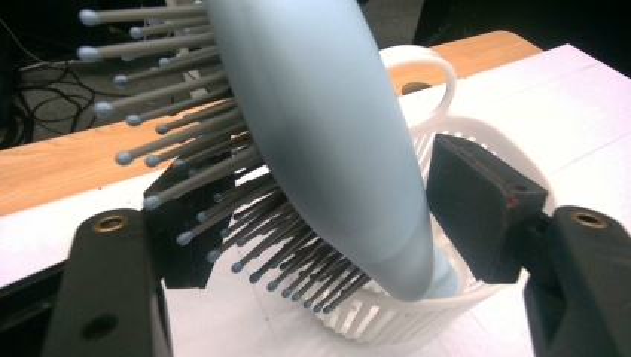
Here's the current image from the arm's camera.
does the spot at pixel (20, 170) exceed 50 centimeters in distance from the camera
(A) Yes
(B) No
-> (B)
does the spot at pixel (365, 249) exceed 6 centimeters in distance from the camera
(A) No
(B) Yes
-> (B)
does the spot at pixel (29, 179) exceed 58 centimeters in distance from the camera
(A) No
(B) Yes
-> (A)
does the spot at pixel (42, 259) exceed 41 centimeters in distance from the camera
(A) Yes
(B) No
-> (B)
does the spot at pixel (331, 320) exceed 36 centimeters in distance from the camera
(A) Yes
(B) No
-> (B)
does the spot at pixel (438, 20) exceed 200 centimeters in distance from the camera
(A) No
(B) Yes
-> (A)
